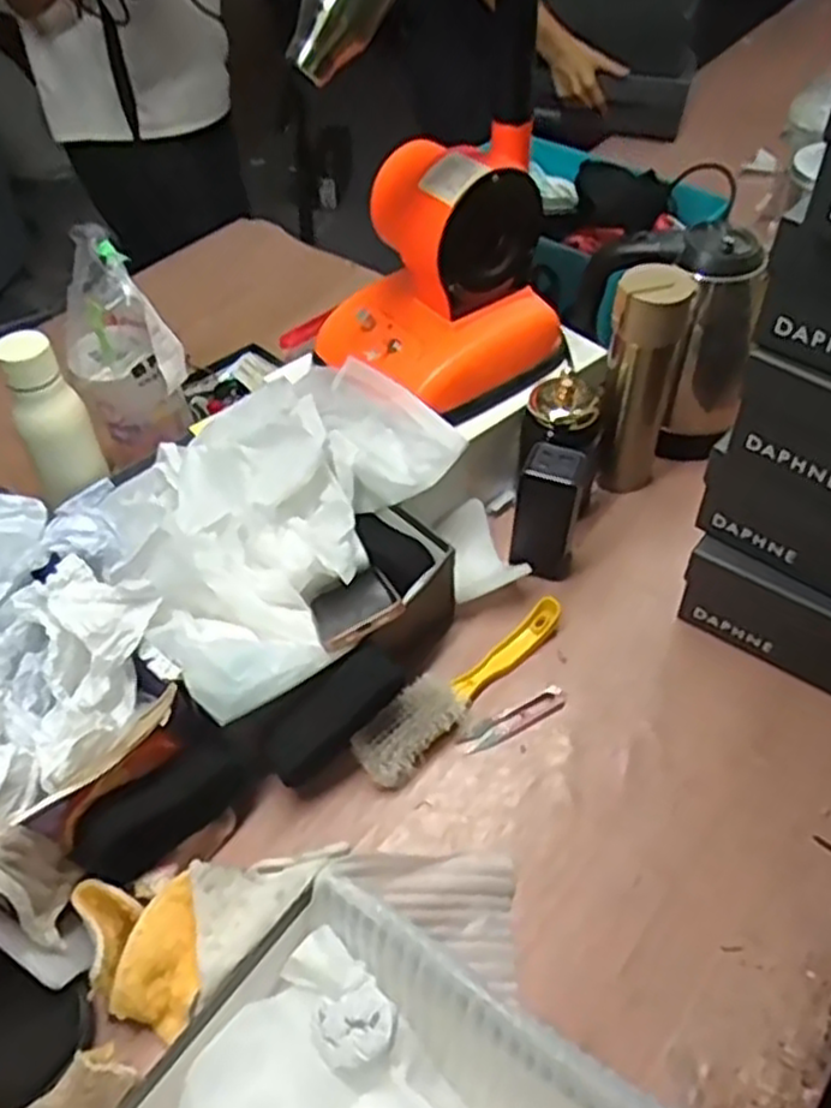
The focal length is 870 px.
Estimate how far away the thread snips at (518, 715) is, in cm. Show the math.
Opposite edges: (463, 746), (565, 694)
True span across the view: about 9.9 cm
Span in the image = sqrt((565 - 463)^2 + (746 - 694)^2) = 114 px
Distance = focal length * true span / span in the image = 870 * 9.9 / 114 = 75.6 cm
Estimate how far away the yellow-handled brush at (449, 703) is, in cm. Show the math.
Opposite edges: (368, 777), (551, 596)
True span across the view: about 22.7 cm
Span in the image = sqrt((551 - 368)^2 + (777 - 596)^2) = 257 px
Distance = focal length * true span / span in the image = 870 * 22.7 / 257 = 76.8 cm
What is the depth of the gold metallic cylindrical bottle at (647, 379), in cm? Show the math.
Opposite edges: (663, 264), (608, 491)
True span across the view: about 23.2 cm
Span in the image = sqrt((663 - 608)^2 + (491 - 264)^2) = 234 px
Distance = focal length * true span / span in the image = 870 * 23.2 / 234 = 86.3 cm
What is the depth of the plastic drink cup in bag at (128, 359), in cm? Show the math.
Opposite edges: (72, 230), (181, 439)
True span across the view: about 22.9 cm
Span in the image = sqrt((181 - 72)^2 + (439 - 230)^2) = 236 px
Distance = focal length * true span / span in the image = 870 * 22.9 / 236 = 84.4 cm
